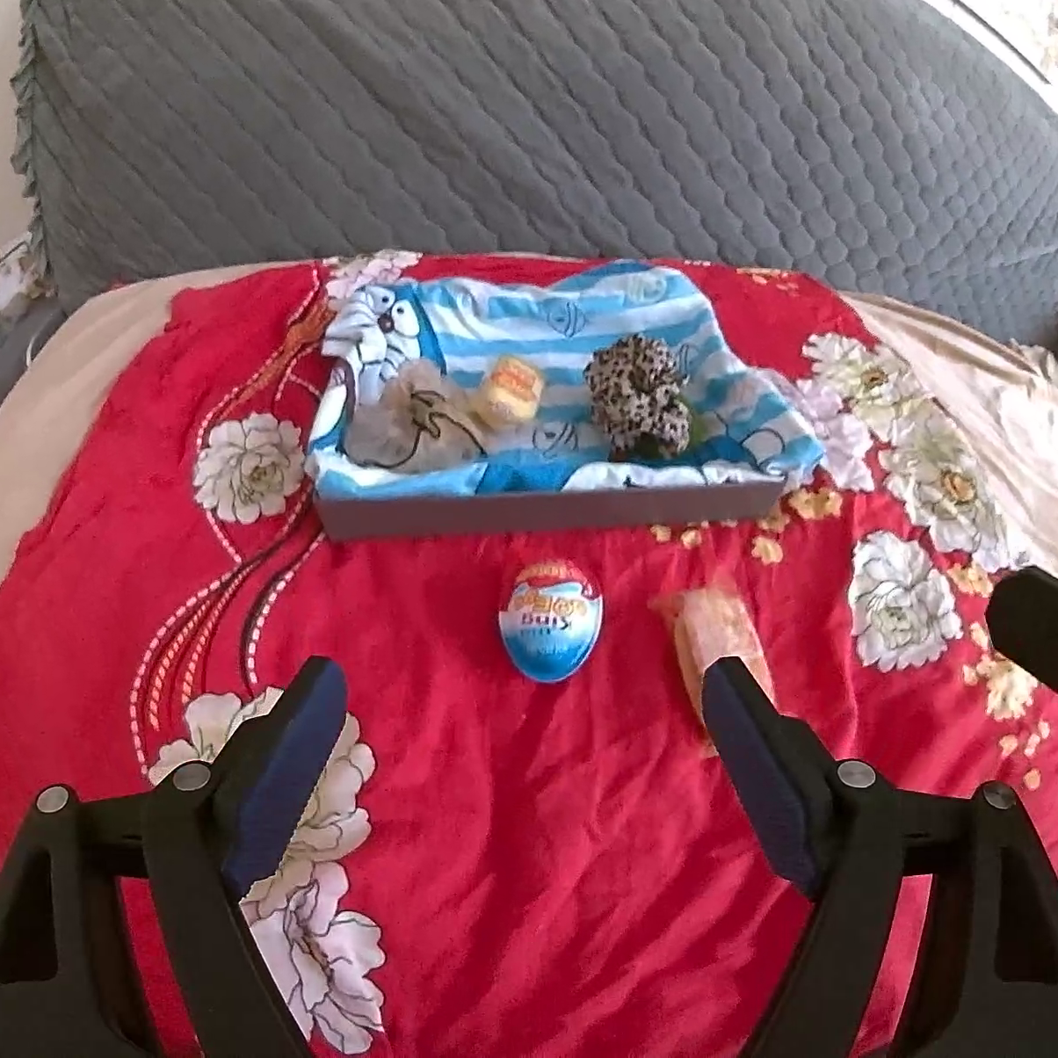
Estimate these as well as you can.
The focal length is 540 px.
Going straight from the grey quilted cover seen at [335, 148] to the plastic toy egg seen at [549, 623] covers 59.5 centimetres.
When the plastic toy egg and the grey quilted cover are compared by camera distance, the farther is the grey quilted cover.
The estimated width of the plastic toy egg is 4.9 centimetres.
